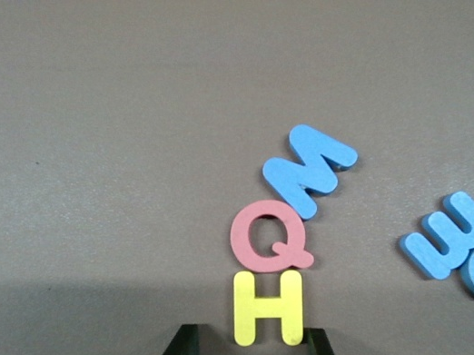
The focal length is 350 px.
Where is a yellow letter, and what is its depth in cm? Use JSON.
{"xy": [285, 306], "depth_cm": 15.0}
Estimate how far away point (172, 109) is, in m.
0.168
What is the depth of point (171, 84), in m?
0.169
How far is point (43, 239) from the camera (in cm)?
16.2
